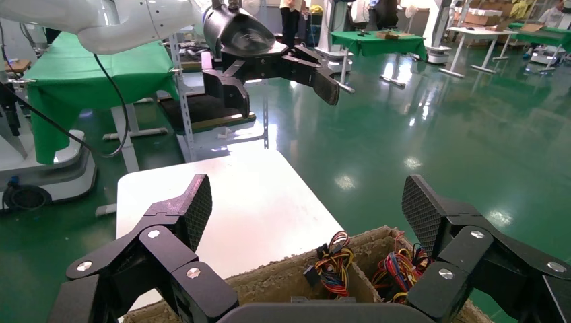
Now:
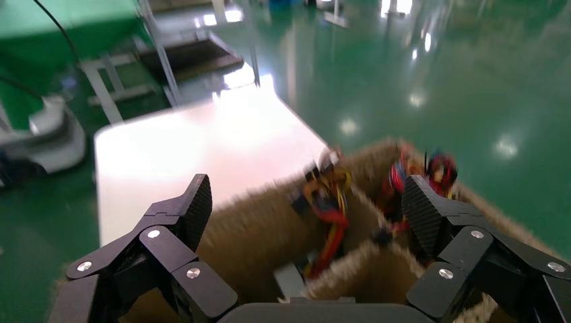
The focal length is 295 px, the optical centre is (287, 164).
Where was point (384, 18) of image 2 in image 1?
[385, 87]
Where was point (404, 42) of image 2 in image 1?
[403, 110]
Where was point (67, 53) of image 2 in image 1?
[101, 98]
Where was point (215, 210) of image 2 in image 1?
[242, 273]
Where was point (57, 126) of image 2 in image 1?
[72, 158]
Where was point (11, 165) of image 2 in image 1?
[21, 191]
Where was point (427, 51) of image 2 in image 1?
[424, 120]
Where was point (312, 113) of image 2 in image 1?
[313, 169]
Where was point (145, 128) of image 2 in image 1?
[163, 175]
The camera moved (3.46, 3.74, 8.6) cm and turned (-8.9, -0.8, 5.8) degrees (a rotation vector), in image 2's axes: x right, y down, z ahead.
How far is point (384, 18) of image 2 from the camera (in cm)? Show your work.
Match in image 1: (385, 87)
Lens distortion: small
Without the rotation = (385, 87) rotated by (8.9, 0.8, -5.8) degrees = (384, 24)
Shift in y = 24 - 18 = 6 px, too small to triangulate
Depth by eye ≈ 345.9 cm
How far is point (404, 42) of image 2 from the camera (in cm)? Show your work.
Match in image 1: (403, 110)
Lens distortion: small
Without the rotation = (403, 110) rotated by (8.9, 0.8, -5.8) degrees = (404, 48)
Shift in y = 48 - 42 = 6 px, too small to triangulate
Depth by eye ≈ 289.8 cm
